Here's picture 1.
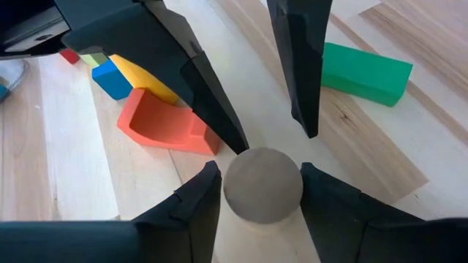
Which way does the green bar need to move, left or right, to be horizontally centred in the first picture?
left

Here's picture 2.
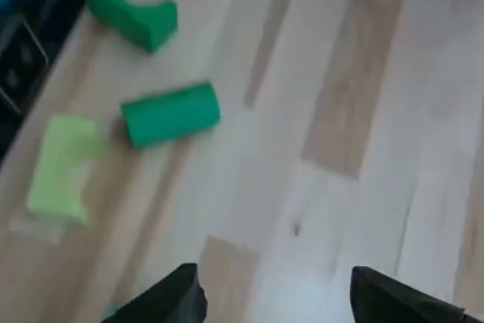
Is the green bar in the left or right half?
left

